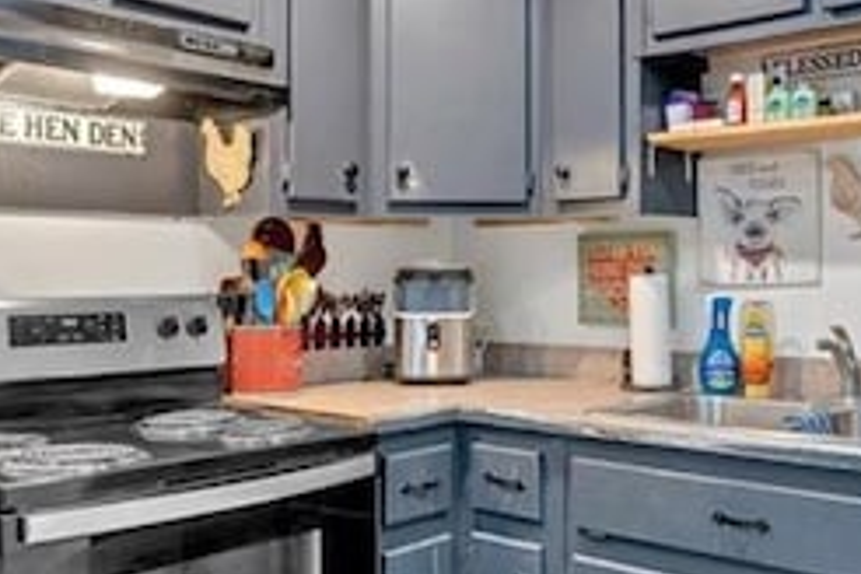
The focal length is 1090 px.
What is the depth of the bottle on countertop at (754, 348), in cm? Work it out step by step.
Edges: (756, 297), (756, 398)
True size ≈ 25.8 cm
Size in pixels = 398 - 297 = 101 px
Depth = focal length × true size / size in pixels = 1090 × 25.8 / 101 = 278.4 cm
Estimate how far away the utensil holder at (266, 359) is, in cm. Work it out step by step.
Edges: (228, 359), (303, 359)
True size ≈ 20.0 cm
Size in pixels = 303 - 228 = 75 px
Depth = focal length × true size / size in pixels = 1090 × 20.0 / 75 = 290.7 cm
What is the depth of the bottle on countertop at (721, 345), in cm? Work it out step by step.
Edges: (713, 294), (720, 397)
True size ≈ 26.7 cm
Size in pixels = √((720 - 713)² + (397 - 294)²) = 103 px
Depth = focal length × true size / size in pixels = 1090 × 26.7 / 103 = 282.6 cm
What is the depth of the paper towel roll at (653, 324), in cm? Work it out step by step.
Edges: (648, 272), (651, 391)
True size ≈ 32.1 cm
Size in pixels = √((651 - 648)² + (391 - 272)²) = 119 px
Depth = focal length × true size / size in pixels = 1090 × 32.1 / 119 = 294.0 cm
